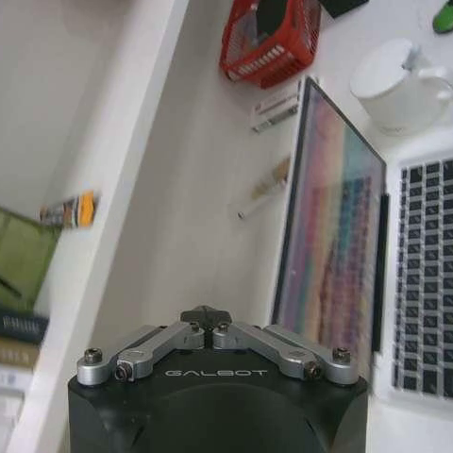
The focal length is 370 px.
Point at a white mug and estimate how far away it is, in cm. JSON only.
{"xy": [403, 92], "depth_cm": 44.7}
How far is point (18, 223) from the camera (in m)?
0.384
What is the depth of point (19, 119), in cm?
52.0
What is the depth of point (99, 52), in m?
0.600
